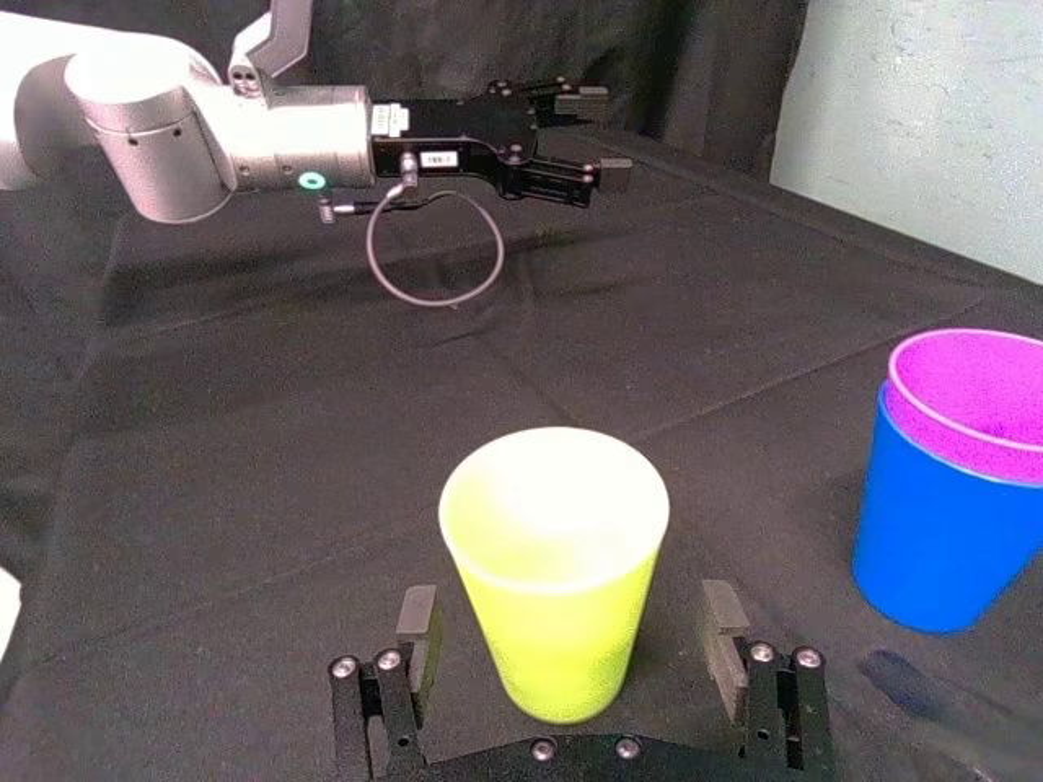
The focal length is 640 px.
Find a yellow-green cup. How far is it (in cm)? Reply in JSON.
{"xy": [554, 562], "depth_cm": 21.1}
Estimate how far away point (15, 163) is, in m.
0.340
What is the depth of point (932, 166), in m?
0.738
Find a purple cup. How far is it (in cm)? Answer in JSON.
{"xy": [978, 388], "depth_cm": 22.3}
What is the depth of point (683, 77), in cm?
82.6
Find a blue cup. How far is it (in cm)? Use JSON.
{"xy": [926, 546], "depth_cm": 20.4}
